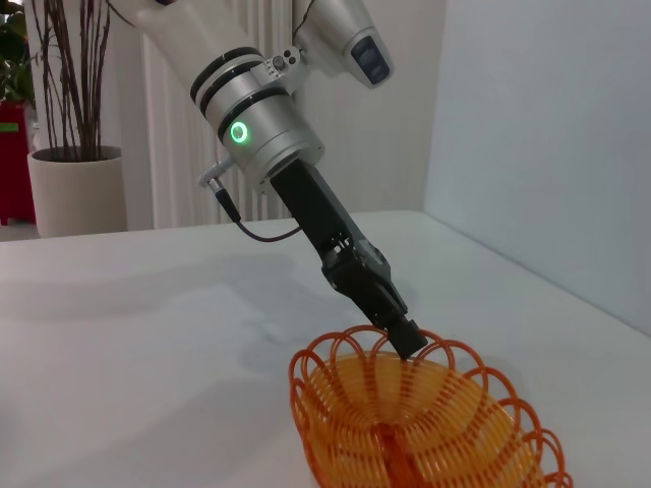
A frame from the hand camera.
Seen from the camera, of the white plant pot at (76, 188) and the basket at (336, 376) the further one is the white plant pot.
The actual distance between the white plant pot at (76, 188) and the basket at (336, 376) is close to 1935 millimetres.
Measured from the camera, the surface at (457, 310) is 540 millimetres away.
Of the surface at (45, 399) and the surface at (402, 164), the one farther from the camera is the surface at (402, 164).
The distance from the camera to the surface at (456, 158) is 757 millimetres.
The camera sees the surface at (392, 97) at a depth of 1257 millimetres.
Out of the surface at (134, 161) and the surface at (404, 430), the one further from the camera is the surface at (134, 161).
